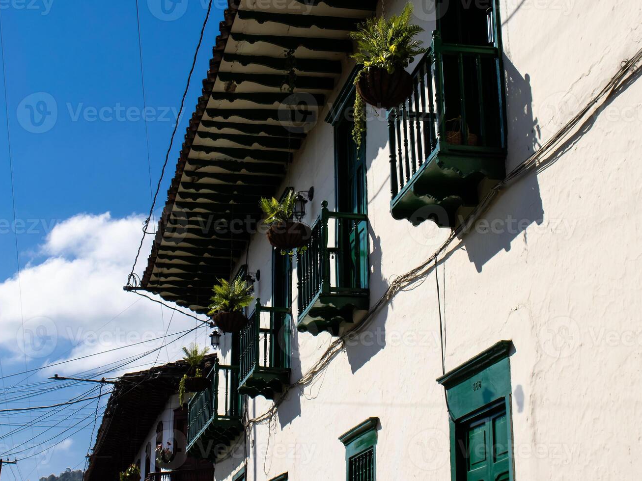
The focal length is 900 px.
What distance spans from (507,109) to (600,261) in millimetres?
1624

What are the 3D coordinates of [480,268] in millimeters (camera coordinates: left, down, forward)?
(-1078, 191, 6054)

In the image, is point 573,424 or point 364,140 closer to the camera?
point 573,424

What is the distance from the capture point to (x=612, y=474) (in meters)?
4.35

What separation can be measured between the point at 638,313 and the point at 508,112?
80.1 inches

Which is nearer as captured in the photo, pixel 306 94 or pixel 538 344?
pixel 538 344

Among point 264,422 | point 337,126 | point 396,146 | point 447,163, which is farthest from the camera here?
point 264,422

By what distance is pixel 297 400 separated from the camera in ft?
34.6

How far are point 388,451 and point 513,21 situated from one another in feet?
11.7

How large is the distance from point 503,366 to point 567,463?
0.91m

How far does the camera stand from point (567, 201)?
5.08 metres

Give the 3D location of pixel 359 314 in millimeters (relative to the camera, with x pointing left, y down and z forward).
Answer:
(-369, 703, 8520)

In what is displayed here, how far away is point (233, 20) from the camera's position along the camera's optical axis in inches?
360

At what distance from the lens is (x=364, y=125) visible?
27.6 ft

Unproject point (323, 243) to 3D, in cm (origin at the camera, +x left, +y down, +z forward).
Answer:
(-3, 3, 843)

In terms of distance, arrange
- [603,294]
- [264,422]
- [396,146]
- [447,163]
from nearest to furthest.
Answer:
[603,294], [447,163], [396,146], [264,422]

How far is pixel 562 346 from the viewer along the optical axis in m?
4.95

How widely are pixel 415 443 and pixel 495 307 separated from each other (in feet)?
5.18

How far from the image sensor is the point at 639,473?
4150 mm

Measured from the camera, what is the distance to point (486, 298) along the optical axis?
19.4ft

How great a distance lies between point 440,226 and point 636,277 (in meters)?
2.27

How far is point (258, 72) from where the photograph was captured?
33.4 ft
